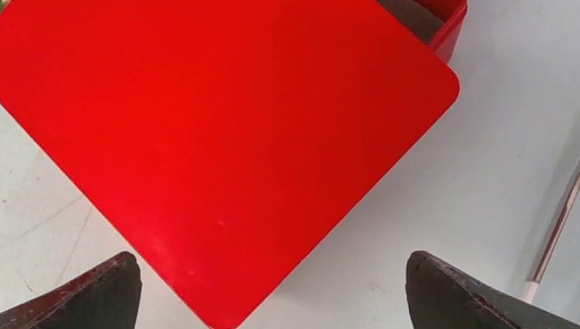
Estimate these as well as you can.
lens-to-pixel 358,286 distance	32.3 centimetres
estimated depth of pixel 337,249	33.3 centimetres
farther from viewpoint pixel 222,178 vs pixel 535,167	Pixel 535,167
pixel 386,237 distance to camera	33.1 centimetres
viewer distance to pixel 78,205	36.9 centimetres
pixel 401,247 observed depth	32.7 centimetres
